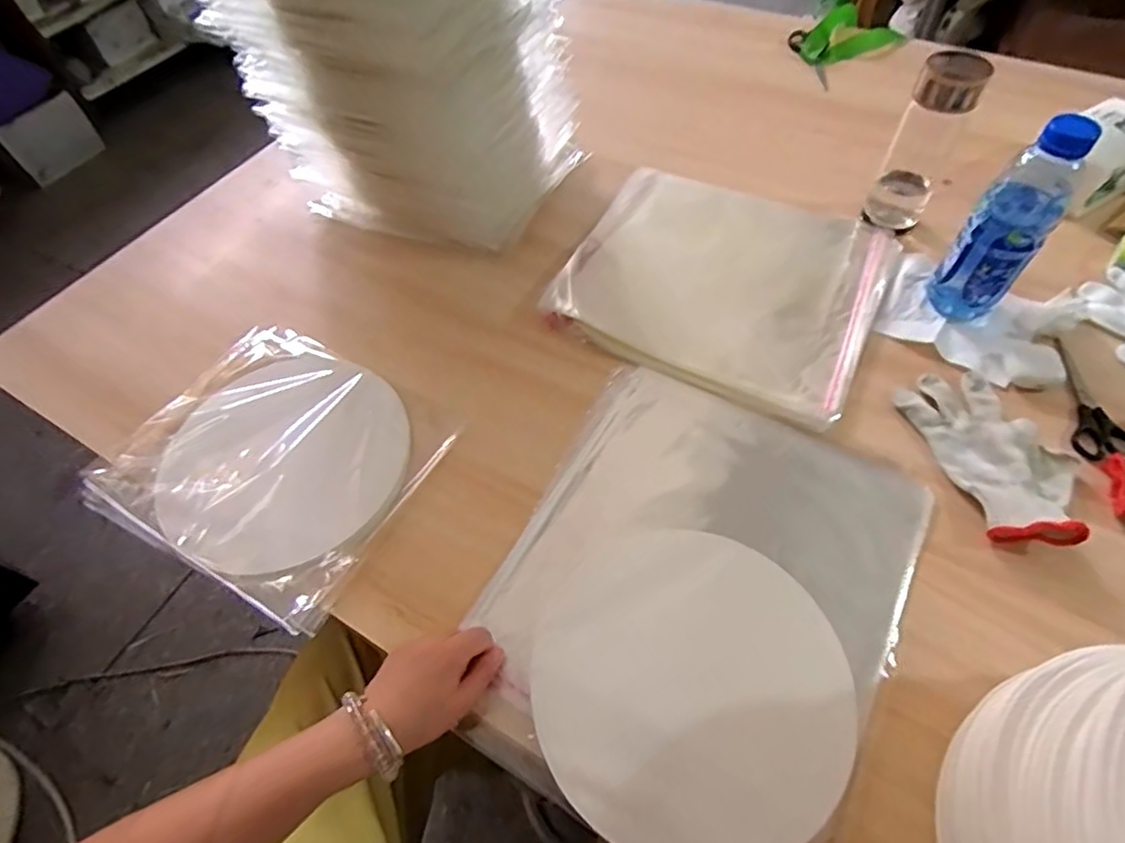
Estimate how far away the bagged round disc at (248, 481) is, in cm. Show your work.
Opposite edges: (85, 469), (326, 617)
Actual span ≈ 28.2 cm
Span in the image = sqrt((326 - 85)^2 + (617 - 469)^2) = 283 px
Focal length ≈ 600 px
Distance from the camera = focal length * actual span / span in the image = 600 * 28.2 / 283 = 59.8 cm
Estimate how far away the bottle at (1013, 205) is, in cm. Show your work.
Opposite edges: (1089, 116), (944, 318)
Actual span ≈ 24.6 cm
Span in the image = sqrt((1089 - 944)^2 + (318 - 116)^2) = 249 px
Distance from the camera = focal length * actual span / span in the image = 600 * 24.6 / 249 = 59.3 cm
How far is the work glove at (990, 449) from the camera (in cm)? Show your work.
Opposite edges: (931, 375), (1053, 544)
Actual span ≈ 19.3 cm
Span in the image = sqrt((1053 - 931)^2 + (544 - 375)^2) = 208 px
Distance from the camera = focal length * actual span / span in the image = 600 * 19.3 / 208 = 55.7 cm
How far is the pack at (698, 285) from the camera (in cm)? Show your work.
Opposite edges: (588, 232), (866, 340)
Actual span ≈ 35.1 cm
Span in the image = sqrt((866 - 588)^2 + (340 - 232)^2) = 298 px
Distance from the camera = focal length * actual span / span in the image = 600 * 35.1 / 298 = 70.7 cm
